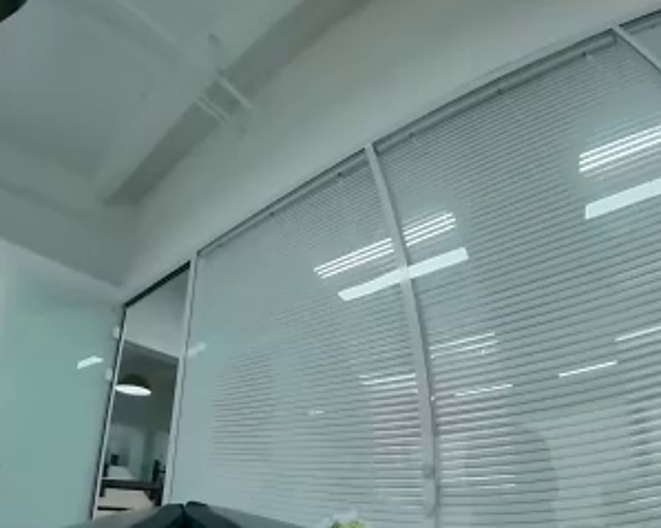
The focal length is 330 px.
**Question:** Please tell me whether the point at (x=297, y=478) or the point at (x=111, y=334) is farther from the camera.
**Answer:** point at (x=111, y=334)

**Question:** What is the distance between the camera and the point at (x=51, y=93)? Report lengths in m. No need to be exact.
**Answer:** 1.8

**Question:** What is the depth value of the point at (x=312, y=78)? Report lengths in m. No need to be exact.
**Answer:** 2.0

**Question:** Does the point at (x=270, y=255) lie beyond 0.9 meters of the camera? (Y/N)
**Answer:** Y

